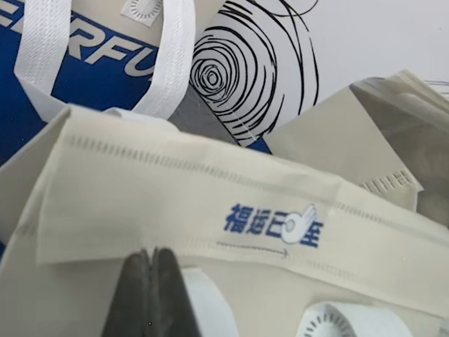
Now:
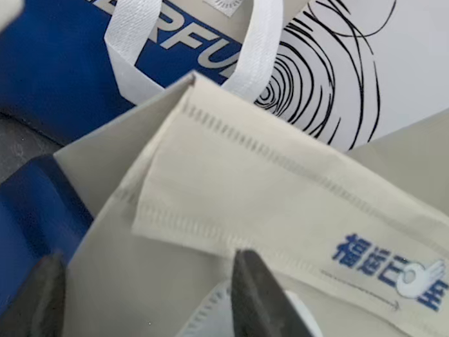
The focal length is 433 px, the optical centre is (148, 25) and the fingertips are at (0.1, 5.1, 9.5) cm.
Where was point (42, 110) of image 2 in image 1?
out of view
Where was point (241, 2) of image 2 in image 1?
[158, 11]
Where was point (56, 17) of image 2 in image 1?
out of view
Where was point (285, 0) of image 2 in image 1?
[197, 7]
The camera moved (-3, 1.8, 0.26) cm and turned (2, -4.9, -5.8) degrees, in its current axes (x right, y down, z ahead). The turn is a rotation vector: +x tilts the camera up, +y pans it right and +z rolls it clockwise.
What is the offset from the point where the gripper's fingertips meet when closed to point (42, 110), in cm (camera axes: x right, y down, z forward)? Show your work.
In image 1: out of view, so can't triangulate
Estimated depth: about 34.4 cm
Right of the camera: about -8.4 cm
Down from the camera: about 6.3 cm
From the fingertips = (right, down, depth) - fingertips = (-8.4, 6.3, 34.4) - (0.1, 5.1, 9.5) = (-8.5, 1.2, 24.9) cm
Would the fingertips close on that exact spot? no
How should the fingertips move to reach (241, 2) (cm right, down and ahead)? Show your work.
In image 1: (158, 11)
Lens distortion: small
With the camera's turn undone = (158, 11) rotated by (-2, 4.9, 5.8) degrees = (196, 29)
Disparity in x = 196 - 241 = -45 px
Pixels from centre = 196 - 148 = 48 px
Depth = (focal length * move right - pixels from centre * move ahead) / disparity = (433 * (-3) - 48 * 0.26) / (-45) = (-1299 - 12.48) / (-45) = -1311.48 / (-45) = 29.1 cm
Right of the camera: about 6.2 cm
Down from the camera: about -1.4 cm
From the fingertips = (right, down, depth) - fingertips = (6.2, -1.4, 29.1) - (0.1, 5.1, 9.5) = (6.1, -6.5, 19.6) cm
Would the fingertips close on that exact spot? no
